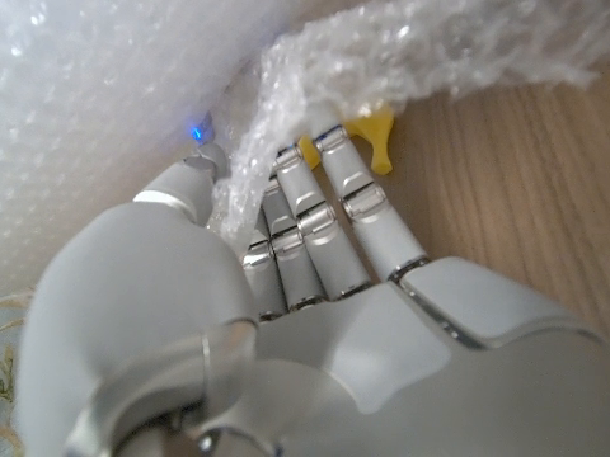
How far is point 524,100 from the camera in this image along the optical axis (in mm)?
177

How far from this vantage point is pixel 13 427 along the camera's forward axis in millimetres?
280

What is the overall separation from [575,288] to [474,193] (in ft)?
0.216

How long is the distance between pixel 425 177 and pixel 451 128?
34 millimetres

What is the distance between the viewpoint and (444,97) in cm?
22.8

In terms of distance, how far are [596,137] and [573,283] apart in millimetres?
63

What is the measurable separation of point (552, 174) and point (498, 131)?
0.043m

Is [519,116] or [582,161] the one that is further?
[519,116]

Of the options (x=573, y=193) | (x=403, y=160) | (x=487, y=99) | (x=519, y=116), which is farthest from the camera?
(x=403, y=160)

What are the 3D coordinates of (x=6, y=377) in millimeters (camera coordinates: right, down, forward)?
(-349, 161, 289)

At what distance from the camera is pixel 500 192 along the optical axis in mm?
166

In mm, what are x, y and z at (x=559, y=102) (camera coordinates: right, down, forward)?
(128, -59, 162)

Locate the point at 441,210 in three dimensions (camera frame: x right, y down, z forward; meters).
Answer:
(0.085, -0.010, 0.190)

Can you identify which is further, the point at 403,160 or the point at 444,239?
the point at 403,160

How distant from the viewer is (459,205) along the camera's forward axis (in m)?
0.182

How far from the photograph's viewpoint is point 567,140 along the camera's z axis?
5.94 inches

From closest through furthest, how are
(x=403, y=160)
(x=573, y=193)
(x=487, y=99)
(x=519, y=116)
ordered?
1. (x=573, y=193)
2. (x=519, y=116)
3. (x=487, y=99)
4. (x=403, y=160)

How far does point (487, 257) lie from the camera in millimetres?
157

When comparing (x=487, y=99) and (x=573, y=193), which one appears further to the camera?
(x=487, y=99)

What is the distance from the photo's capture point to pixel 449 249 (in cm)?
17.5

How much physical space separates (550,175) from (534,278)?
0.048 meters

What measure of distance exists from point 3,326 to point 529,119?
53.2 cm

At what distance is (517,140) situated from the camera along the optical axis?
170 millimetres
